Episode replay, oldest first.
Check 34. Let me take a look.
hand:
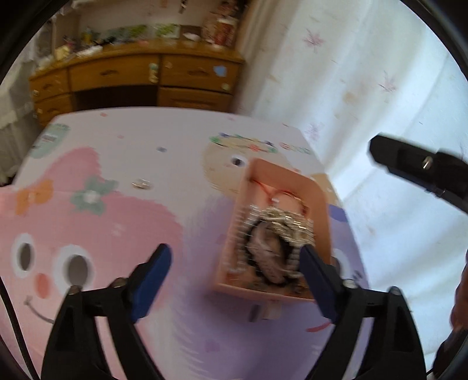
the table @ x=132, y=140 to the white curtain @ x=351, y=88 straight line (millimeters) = 420
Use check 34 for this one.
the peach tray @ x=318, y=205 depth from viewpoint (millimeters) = 249
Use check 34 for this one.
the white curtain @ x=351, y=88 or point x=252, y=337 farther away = white curtain @ x=351, y=88
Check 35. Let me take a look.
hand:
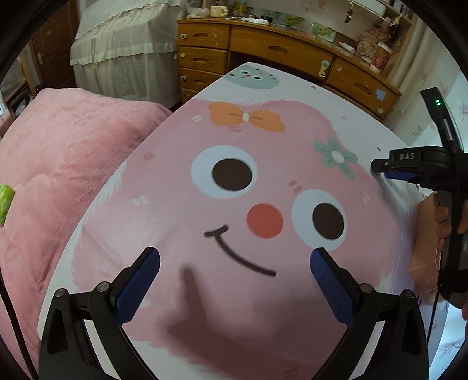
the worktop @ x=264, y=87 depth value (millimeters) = 287
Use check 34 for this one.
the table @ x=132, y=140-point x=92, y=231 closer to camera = point x=92, y=231
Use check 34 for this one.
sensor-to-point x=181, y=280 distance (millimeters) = 174
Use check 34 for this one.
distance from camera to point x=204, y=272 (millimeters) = 186
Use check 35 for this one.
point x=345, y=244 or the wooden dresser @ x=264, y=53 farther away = wooden dresser @ x=264, y=53
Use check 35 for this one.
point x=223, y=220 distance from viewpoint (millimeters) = 159
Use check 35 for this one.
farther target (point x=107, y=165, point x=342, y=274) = point x=107, y=165
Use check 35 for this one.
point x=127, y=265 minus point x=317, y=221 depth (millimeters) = -36
